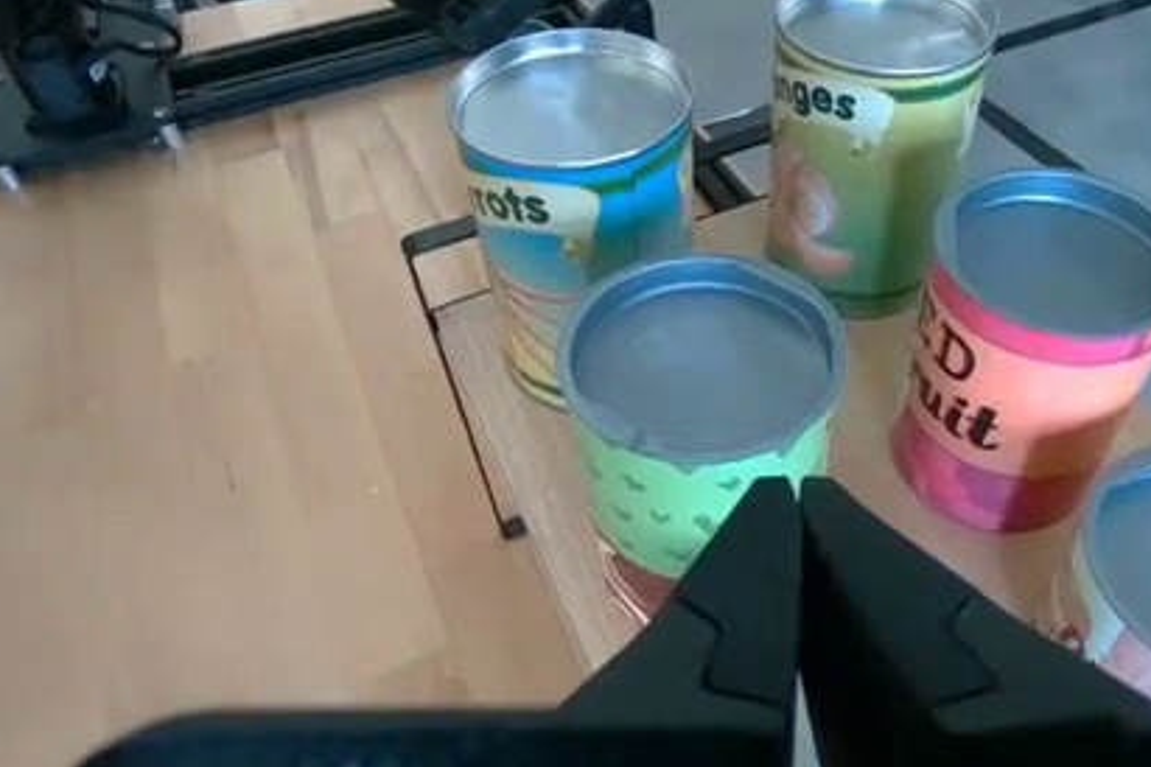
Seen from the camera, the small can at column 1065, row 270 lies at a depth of 23.0cm.
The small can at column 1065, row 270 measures 5.7cm across.
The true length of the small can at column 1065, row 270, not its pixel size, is 10.2cm.
